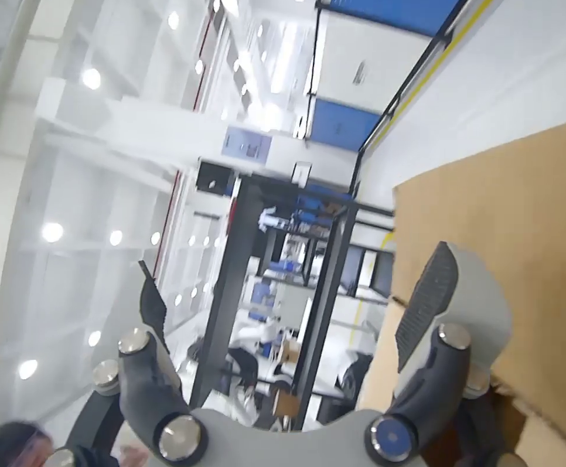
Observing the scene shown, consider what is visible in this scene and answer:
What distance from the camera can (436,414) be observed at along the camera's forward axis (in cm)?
5.9

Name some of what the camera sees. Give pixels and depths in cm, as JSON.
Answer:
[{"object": "cardboard", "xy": [565, 252], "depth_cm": 10.2}]

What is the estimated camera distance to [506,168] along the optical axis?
0.13 meters

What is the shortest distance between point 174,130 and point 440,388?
3981 millimetres

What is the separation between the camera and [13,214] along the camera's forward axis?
3236mm

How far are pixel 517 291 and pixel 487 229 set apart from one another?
3.6 cm

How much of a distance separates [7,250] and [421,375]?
14.555ft

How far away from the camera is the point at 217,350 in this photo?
0.86m

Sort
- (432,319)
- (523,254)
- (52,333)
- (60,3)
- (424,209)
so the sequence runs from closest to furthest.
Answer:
(432,319)
(523,254)
(424,209)
(60,3)
(52,333)

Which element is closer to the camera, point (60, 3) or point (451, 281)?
point (451, 281)

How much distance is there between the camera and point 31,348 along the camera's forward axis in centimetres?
367.1

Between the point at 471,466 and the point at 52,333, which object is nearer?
the point at 471,466

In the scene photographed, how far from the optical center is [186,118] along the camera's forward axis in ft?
11.58

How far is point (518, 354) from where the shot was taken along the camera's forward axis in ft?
0.40

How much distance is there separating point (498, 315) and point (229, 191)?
3.57m

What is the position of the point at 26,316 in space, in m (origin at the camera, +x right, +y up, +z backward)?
(-3.208, -1.048, -3.593)

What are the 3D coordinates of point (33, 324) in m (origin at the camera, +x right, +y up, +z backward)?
(-3.207, -1.179, -3.707)

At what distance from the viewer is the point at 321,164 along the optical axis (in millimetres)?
3219
